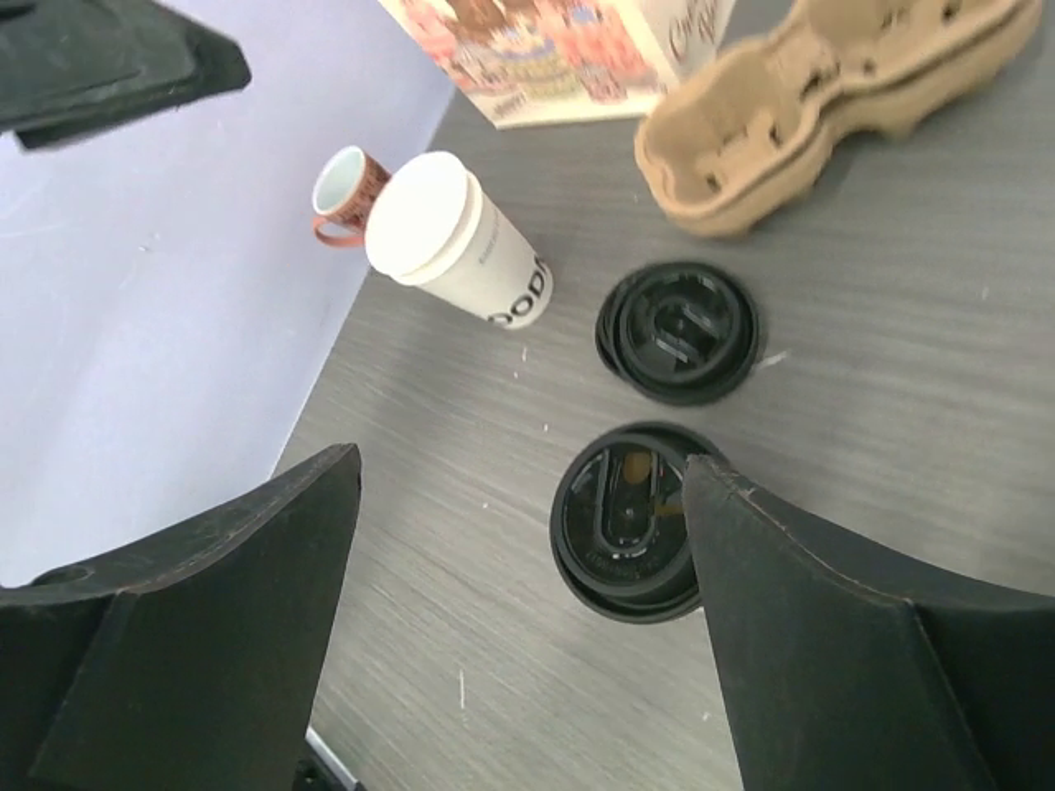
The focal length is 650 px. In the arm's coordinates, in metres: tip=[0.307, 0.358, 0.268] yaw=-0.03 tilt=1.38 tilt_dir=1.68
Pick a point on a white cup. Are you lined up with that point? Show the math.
White cup: at (440, 239)
Going straight down, the gripper lands at: (802, 605)
Offset right in the picture ≈ -0.145 m
Offset up in the picture ≈ 0.214 m
Picture right, in the arm's axes = (cos(yaw), sin(yaw)) = (cos(-0.03), sin(-0.03)) = (1.000, -0.030)
Picture up, in the arm's axes = (-sin(yaw), cos(yaw)) = (0.030, 1.000)
Move = offset right × picture right + offset up × picture up = -0.145 × (1.000, -0.030) + 0.214 × (0.030, 1.000) = (-0.139, 0.218) m
Target = tip + move = (0.307, 0.358) + (-0.139, 0.218) = (0.168, 0.576) m
Length of the move = √((-0.139)² + 0.218²) = 0.259 m
Lined up (within 0.02 m)? 0.259 ≥ 0.02, so no
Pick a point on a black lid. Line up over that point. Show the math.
Black lid: at (679, 333)
Going straight down, the gripper lands at: (802, 605)
Offset right in the picture ≈ -0.033 m
Offset up in the picture ≈ 0.152 m
Picture right, in the arm's axes = (cos(yaw), sin(yaw)) = (cos(-0.03), sin(-0.03)) = (1.000, -0.030)
Picture up, in the arm's axes = (-sin(yaw), cos(yaw)) = (0.030, 1.000)
Move = offset right × picture right + offset up × picture up = -0.033 × (1.000, -0.030) + 0.152 × (0.030, 1.000) = (-0.028, 0.153) m
Target = tip + move = (0.307, 0.358) + (-0.028, 0.153) = (0.279, 0.511) m
Length of the move = √((-0.028)² + 0.153²) = 0.156 m
Lined up to begin with (within 0.02 m)? 0.156 ≥ 0.02, so no
